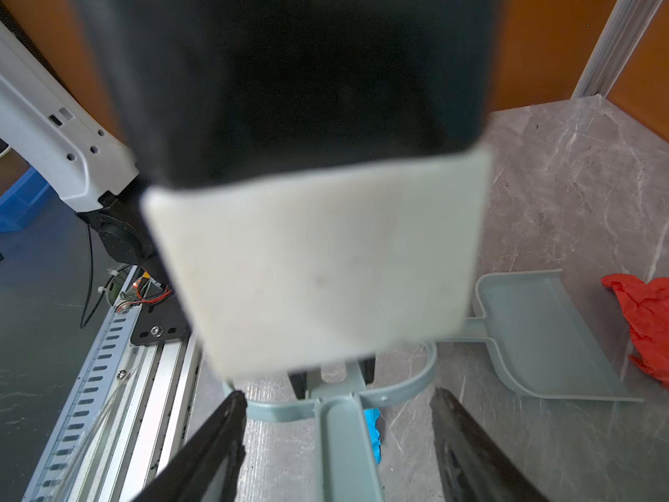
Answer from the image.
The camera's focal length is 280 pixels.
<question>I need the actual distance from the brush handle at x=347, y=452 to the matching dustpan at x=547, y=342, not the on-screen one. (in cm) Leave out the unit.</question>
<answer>28.7</answer>
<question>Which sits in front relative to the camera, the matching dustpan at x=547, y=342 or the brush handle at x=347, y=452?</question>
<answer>brush handle</answer>
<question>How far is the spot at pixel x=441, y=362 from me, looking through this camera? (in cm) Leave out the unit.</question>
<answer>29.2</answer>
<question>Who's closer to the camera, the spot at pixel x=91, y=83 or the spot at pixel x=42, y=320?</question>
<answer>spot at pixel x=42, y=320</answer>
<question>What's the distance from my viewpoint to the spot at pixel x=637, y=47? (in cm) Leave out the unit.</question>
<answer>48.6</answer>
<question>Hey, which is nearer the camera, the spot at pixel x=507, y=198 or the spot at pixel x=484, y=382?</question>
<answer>spot at pixel x=484, y=382</answer>
